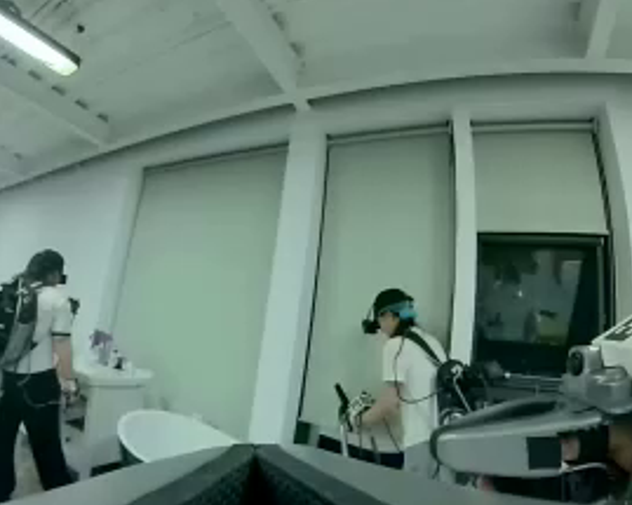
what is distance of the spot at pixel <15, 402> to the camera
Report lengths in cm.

approx. 131.4 centimetres

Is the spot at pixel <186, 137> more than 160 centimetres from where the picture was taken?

yes

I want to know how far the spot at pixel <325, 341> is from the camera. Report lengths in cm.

approx. 207.6 centimetres

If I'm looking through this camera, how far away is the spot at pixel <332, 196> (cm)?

approx. 232.9 centimetres

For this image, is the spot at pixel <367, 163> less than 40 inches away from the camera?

no

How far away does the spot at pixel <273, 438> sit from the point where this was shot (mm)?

approx. 1823 millimetres

